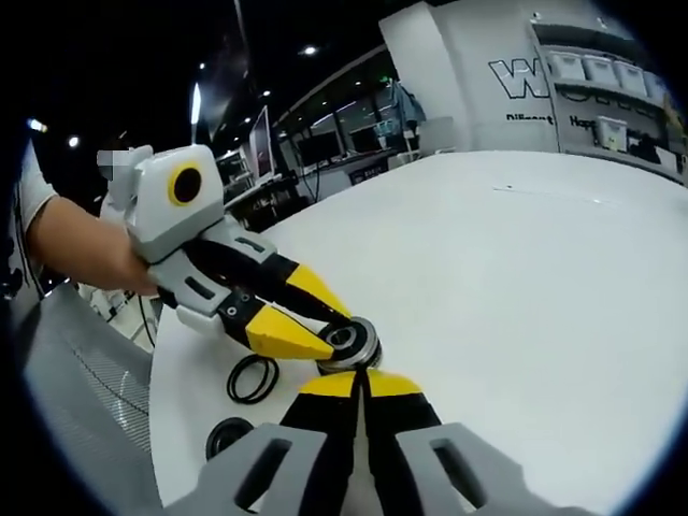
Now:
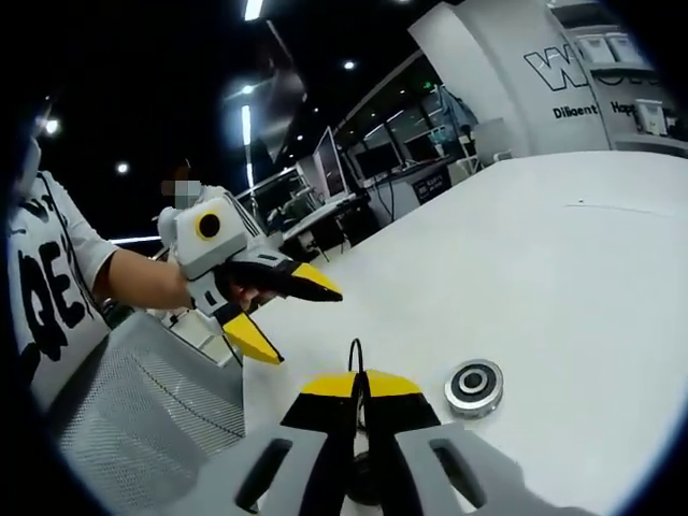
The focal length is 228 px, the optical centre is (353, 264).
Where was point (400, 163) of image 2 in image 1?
[341, 153]
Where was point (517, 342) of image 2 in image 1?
[405, 310]
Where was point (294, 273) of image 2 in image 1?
moved
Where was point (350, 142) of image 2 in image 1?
[297, 129]
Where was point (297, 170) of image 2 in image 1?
[239, 153]
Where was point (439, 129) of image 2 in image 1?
[385, 122]
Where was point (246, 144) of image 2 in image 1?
[193, 122]
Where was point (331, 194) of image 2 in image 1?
[260, 174]
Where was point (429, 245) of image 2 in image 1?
[340, 222]
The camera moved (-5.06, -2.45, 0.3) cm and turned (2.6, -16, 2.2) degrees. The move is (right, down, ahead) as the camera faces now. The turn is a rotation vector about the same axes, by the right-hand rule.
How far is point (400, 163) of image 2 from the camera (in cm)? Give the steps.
Match in image 1: (341, 153)
Lens distortion: too large to triangulate
Depth ≈ 255.2 cm
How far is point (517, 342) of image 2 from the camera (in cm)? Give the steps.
Match in image 1: (405, 310)
Lens distortion: too large to triangulate
Depth ≈ 14.5 cm
